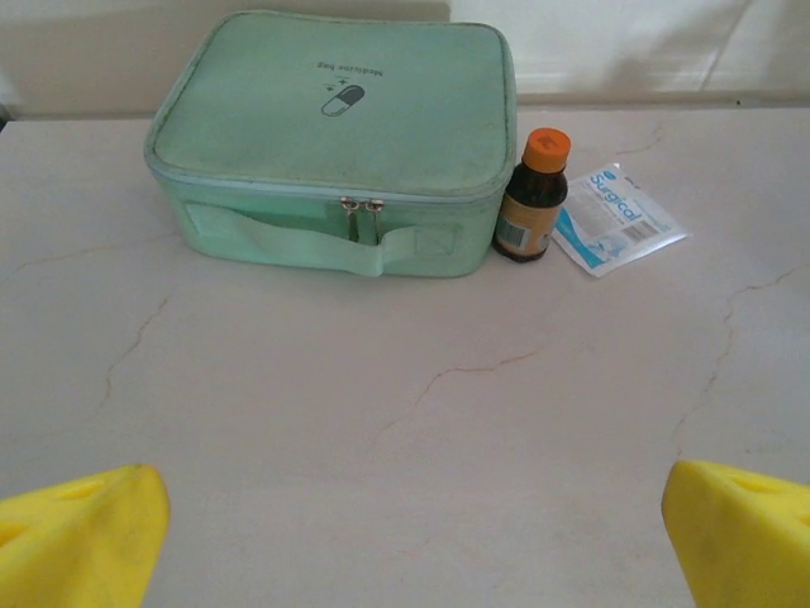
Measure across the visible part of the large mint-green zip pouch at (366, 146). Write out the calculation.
True size ≈ 24.8 cm
Edges: (149, 134), (515, 155)
Size in the image = √((515 − 149)² + (155 − 134)²) = 367 px
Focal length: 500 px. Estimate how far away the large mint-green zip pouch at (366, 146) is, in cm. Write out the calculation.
Distance from the camera = focal length × true size ÷ size in the image = 500 × 24.8 ÷ 367 = 33.8 cm
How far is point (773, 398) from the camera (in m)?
0.329
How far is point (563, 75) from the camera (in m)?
0.513
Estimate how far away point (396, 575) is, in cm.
26.8
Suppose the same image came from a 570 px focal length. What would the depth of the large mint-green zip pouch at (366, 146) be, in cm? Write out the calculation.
Distance from the camera = focal length × true size ÷ size in the image = 570 × 24.8 ÷ 367 = 38.5 cm
